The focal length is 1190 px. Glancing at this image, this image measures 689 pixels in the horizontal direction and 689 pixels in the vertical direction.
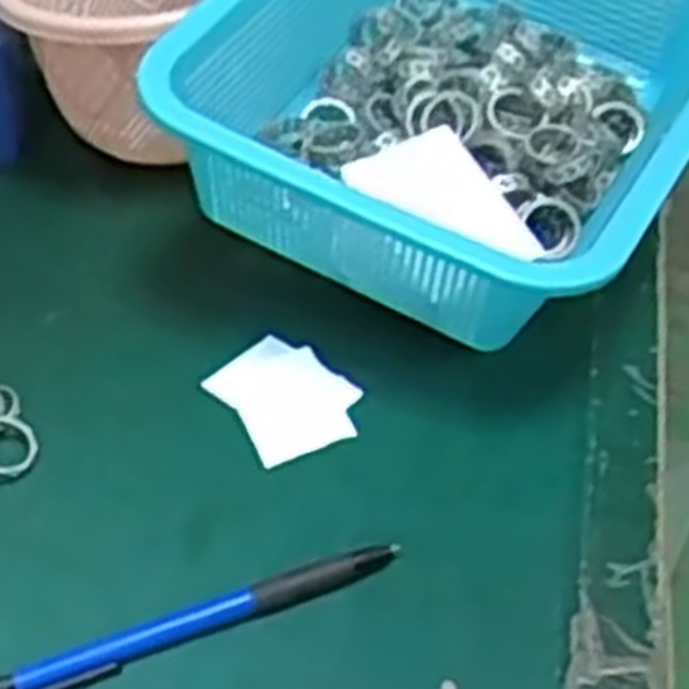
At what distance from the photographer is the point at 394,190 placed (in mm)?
506

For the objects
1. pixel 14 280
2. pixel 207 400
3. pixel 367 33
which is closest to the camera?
pixel 207 400

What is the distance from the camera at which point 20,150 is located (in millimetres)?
575

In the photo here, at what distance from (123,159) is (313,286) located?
0.142 m

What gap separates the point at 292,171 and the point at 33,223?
189 millimetres

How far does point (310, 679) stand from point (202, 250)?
8.42 inches

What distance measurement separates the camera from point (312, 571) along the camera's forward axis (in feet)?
1.295

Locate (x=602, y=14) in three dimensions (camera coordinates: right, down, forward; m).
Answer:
(0.126, -0.162, 0.611)

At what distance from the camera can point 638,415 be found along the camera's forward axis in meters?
0.458

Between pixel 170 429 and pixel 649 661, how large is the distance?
191mm

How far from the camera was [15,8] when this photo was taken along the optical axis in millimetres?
512

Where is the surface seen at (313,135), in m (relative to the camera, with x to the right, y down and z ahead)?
(-0.014, -0.091, 0.527)

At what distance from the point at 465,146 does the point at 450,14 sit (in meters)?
0.137

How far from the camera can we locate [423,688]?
375 millimetres

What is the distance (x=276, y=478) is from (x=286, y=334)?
72 millimetres

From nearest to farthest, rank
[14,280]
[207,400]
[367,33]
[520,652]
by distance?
[520,652] → [207,400] → [14,280] → [367,33]

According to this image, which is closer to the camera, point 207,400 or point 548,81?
point 207,400

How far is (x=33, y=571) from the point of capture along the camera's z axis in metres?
0.411

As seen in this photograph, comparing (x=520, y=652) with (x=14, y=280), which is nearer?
(x=520, y=652)

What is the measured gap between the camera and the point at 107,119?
550 millimetres

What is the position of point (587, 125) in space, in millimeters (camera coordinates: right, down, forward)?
(104, -94, 532)

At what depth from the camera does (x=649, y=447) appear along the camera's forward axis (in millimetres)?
445

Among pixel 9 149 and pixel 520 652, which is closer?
pixel 520 652
